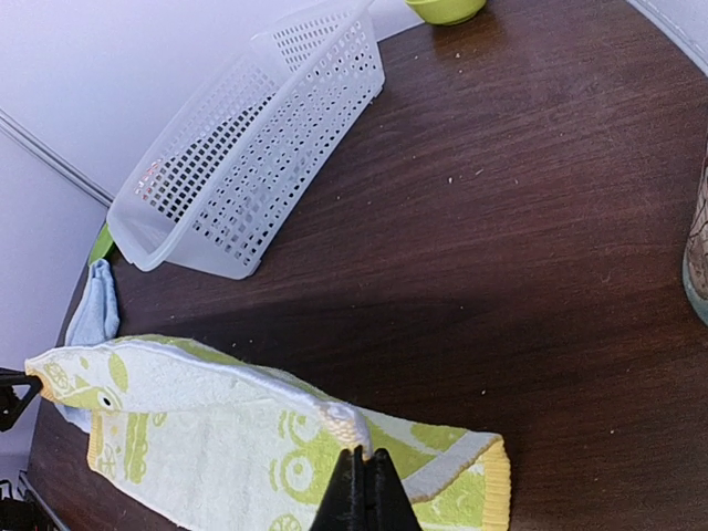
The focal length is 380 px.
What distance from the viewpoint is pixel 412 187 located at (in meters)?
0.30

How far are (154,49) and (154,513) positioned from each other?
0.68m

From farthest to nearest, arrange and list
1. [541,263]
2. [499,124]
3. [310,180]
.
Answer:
[310,180]
[499,124]
[541,263]

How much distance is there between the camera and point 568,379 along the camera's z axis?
0.17m

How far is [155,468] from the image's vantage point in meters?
0.29

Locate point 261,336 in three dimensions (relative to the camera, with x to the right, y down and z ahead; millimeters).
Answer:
(-82, 61, 303)

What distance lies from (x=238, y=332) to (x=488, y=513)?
25.0 cm

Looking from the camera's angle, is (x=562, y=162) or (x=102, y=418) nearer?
(x=562, y=162)

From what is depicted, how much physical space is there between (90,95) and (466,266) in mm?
797

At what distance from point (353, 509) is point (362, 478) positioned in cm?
1.2

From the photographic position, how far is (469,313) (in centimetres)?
22.1

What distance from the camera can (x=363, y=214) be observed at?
1.022 feet

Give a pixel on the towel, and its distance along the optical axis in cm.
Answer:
(188,441), 28.0 cm

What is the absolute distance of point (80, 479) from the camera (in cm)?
35.5

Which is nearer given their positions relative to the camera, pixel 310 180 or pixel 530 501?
pixel 530 501

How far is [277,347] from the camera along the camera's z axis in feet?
0.94

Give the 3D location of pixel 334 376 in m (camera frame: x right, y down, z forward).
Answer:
(-0.017, 0.077, 0.248)

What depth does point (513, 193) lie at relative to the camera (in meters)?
0.24
